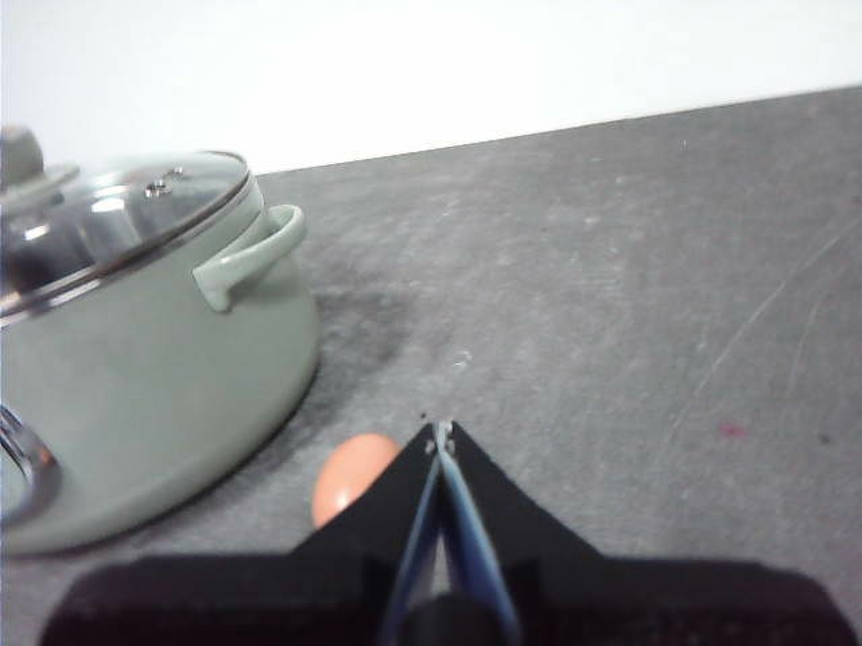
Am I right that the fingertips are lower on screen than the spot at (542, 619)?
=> no
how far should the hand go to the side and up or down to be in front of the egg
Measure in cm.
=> 3.7 to the left and 8.5 down
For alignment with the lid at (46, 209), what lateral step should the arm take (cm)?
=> 21.6 to the left
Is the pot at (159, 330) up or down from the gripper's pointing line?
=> down
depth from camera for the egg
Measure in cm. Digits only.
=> 27.5
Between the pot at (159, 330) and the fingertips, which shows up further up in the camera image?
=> the pot at (159, 330)
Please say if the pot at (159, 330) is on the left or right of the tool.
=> left
